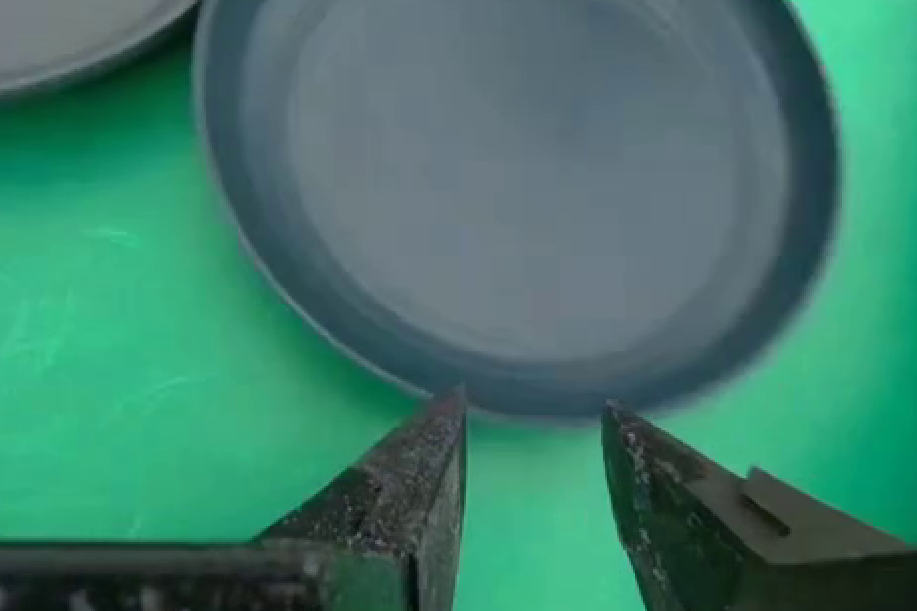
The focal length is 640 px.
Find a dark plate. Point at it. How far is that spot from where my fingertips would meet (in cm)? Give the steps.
Where the fingertips would meet: at (525, 408), depth ≈ 10.9 cm
Dark plate: at (521, 123), depth ≈ 21.0 cm
Ahead = object depth - fingertip depth = 21.0 - 10.9 = 10.1 cm
Right of the fingertips ≈ 0.8 cm
Down from the fingertips ≈ -7.6 cm
Distance = √(ahead² + right² + down²) = √(10.1² + 0.8² + (-7.6)²) = 12.7 cm
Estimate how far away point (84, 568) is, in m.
0.036
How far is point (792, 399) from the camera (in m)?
0.210
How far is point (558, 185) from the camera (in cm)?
20.5
